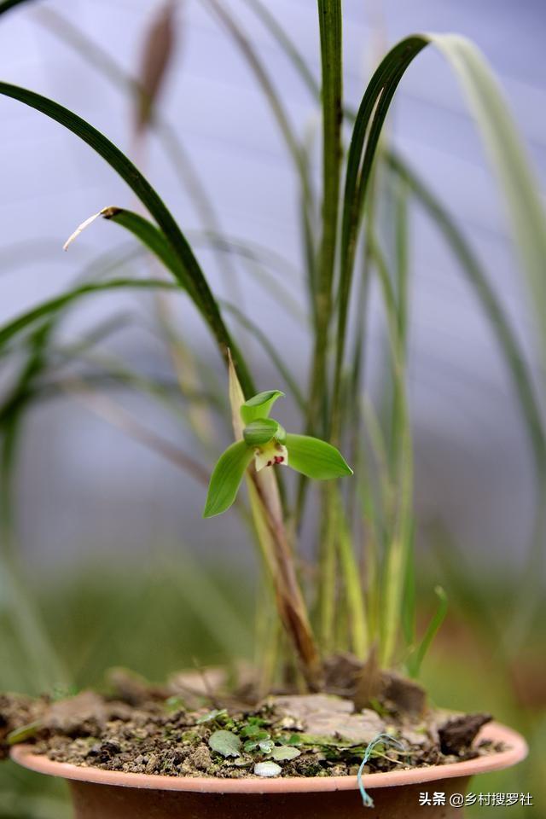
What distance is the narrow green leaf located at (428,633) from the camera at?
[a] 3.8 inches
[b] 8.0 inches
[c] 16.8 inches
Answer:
c
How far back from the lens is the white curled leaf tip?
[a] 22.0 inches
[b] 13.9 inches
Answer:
b
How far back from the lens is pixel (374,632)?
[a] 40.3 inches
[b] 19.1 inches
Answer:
b
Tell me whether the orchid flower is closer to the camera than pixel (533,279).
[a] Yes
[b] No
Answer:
b
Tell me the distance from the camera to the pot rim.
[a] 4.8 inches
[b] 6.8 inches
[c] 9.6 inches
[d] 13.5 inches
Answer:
d
